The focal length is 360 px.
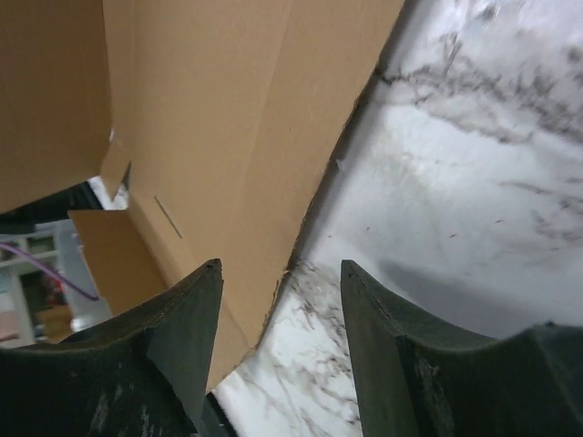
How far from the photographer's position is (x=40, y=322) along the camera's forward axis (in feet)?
6.435

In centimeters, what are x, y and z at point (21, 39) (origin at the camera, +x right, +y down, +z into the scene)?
(-19.6, -13.1, 25.4)

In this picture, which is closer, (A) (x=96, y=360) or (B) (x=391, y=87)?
(A) (x=96, y=360)

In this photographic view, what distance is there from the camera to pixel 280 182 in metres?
0.187

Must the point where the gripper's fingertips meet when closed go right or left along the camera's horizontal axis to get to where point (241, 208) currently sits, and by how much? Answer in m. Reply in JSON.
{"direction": "left", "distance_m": 0.027}

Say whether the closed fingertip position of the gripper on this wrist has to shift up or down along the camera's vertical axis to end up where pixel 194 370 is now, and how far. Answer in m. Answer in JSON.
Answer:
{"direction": "down", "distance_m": 0.025}

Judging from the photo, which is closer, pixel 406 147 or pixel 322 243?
pixel 406 147

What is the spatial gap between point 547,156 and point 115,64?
1.098 feet

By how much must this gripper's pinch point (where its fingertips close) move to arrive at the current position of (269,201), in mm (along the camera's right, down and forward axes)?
(-8, -30, 49)

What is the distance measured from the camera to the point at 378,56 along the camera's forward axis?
0.431 ft

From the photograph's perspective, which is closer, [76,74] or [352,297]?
[352,297]

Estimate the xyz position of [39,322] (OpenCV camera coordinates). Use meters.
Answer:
(-1.418, 0.565, 1.962)

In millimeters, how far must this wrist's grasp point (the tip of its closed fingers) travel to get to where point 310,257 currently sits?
44

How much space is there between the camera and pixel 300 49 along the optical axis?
160mm

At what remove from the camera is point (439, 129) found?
125mm

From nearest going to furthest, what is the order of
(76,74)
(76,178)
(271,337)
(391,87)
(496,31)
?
(496,31) < (391,87) < (271,337) < (76,74) < (76,178)

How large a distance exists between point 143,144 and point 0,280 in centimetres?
232.7

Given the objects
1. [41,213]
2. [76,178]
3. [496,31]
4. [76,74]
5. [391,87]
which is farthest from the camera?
[41,213]

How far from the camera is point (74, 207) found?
23.16 inches

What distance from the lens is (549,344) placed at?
3.2 cm

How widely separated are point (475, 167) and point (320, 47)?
81 mm

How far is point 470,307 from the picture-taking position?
0.426 ft

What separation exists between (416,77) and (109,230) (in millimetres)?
327

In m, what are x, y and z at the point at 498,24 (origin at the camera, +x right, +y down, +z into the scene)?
(0.061, -0.059, 0.105)

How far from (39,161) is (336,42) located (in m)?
0.318

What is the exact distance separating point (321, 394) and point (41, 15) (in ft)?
1.049

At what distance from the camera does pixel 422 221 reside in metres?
0.137
